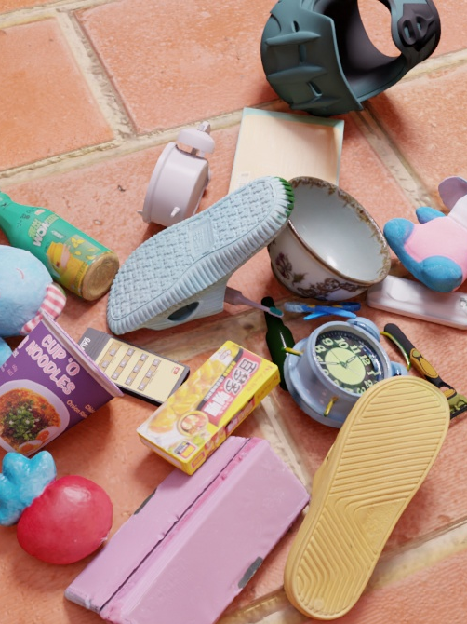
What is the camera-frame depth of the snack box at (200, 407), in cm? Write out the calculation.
Edges: (161, 456), (260, 357)
Physical size across the line of sight ≈ 15.2 cm
Apparent size = √((260 - 161)² + (456 - 357)²) = 140 px
Focal length ≈ 850 px
Distance from the camera = focal length × physical size / apparent size = 850 × 15.2 / 140 = 92.3 cm
